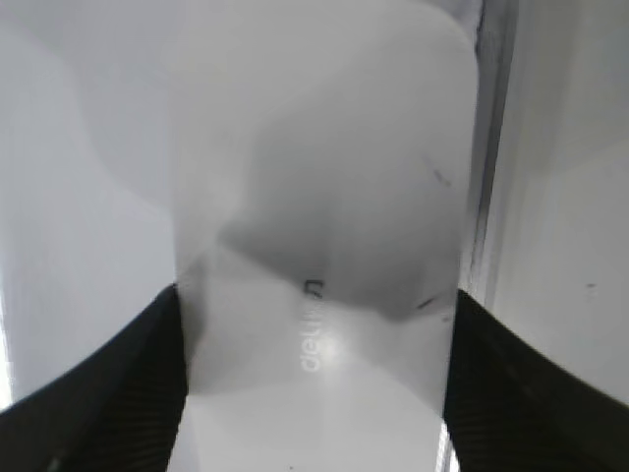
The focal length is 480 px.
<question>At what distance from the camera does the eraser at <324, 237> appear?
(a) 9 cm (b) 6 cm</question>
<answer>a</answer>
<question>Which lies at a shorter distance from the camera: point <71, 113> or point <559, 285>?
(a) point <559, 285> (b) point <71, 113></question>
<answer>b</answer>
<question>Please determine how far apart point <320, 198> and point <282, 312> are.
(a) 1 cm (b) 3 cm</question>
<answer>b</answer>
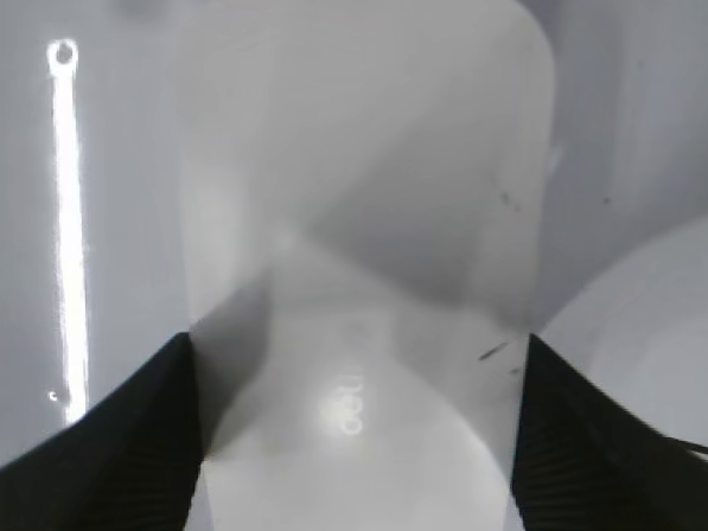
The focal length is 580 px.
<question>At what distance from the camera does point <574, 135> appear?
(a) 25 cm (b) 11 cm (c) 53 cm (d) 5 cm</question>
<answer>b</answer>
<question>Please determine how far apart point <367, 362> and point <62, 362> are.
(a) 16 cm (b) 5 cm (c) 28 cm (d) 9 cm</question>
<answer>d</answer>
